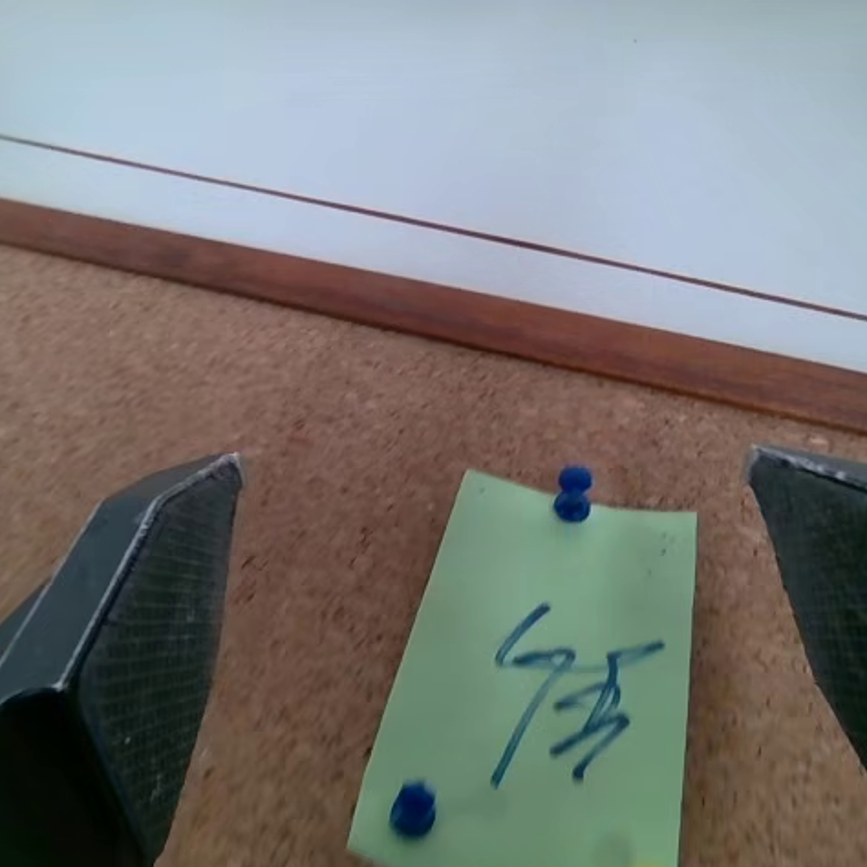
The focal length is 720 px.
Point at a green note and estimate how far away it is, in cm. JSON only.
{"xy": [542, 608], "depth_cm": 14.5}
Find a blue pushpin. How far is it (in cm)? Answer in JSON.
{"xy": [412, 813], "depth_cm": 12.4}
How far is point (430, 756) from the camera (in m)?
0.130
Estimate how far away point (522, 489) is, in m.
0.161
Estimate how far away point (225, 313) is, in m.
0.200
